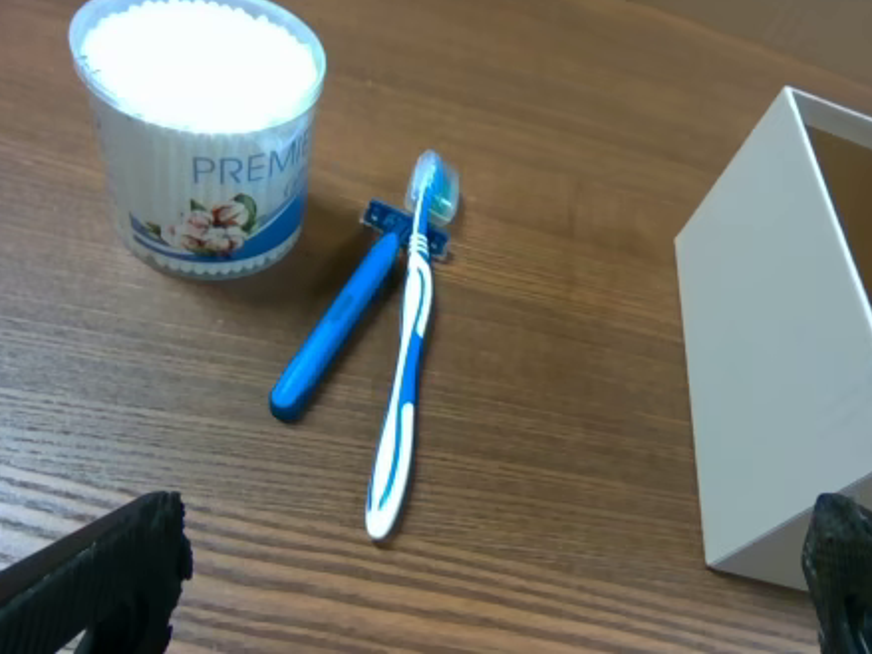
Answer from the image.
Suppose the image is a map with north at the bottom. Is the round white-lidded jar at column 201, row 64 north of the blue-and-white toothbrush at column 434, row 183?
=> no
If y grows downward from the top of the photo, does the round white-lidded jar at column 201, row 64 have a bigger y than the blue-and-white toothbrush at column 434, row 183?
=> no
To slide the round white-lidded jar at column 201, row 64 until it touches the blue-and-white toothbrush at column 434, row 183, which way, left or right, must the round white-lidded jar at column 201, row 64 be pushed as seen in the image?
=> right
If the round white-lidded jar at column 201, row 64 were slid straight toward the blue-and-white toothbrush at column 434, row 183, would it move right or left across the image?
=> right
